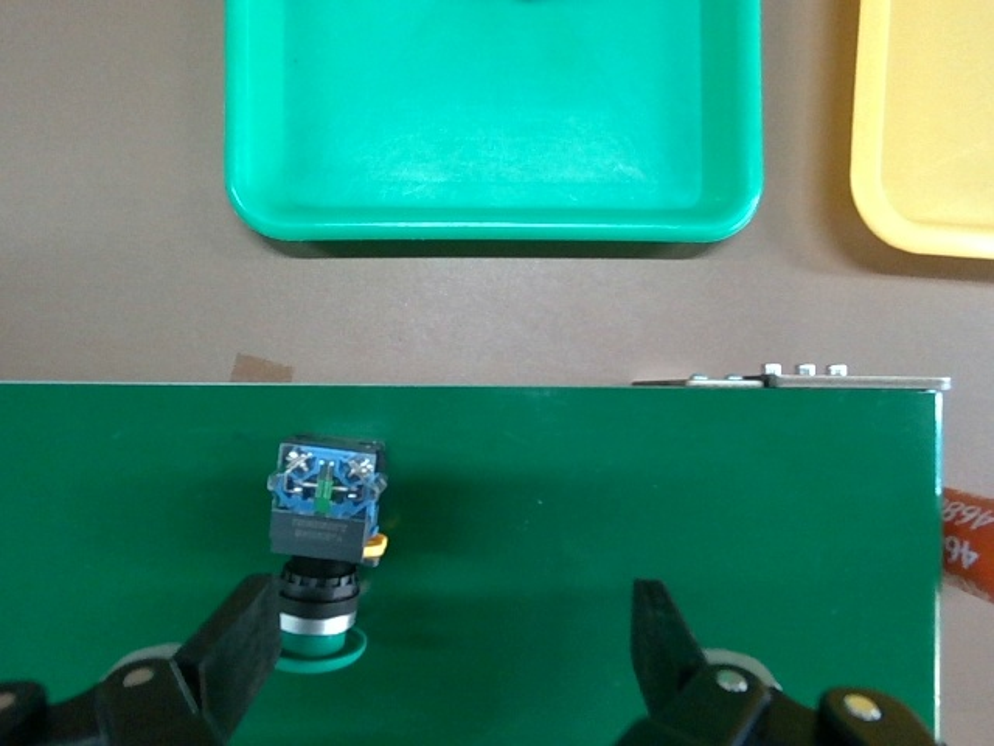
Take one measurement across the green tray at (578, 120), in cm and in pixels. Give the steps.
Physical size ≈ 25.1 cm
Edges: (227, 120), (760, 120)
Size in pixels = 760 − 227 = 533 px
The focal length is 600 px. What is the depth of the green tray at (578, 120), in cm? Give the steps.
Distance = focal length × physical size ÷ size in pixels = 600 × 25.1 ÷ 533 = 28.3 cm
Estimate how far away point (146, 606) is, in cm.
22.3
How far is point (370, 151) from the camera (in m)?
0.30
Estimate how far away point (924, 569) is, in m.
0.24
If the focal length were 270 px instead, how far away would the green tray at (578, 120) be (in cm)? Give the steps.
Distance = focal length × physical size ÷ size in pixels = 270 × 25.1 ÷ 533 = 12.7 cm
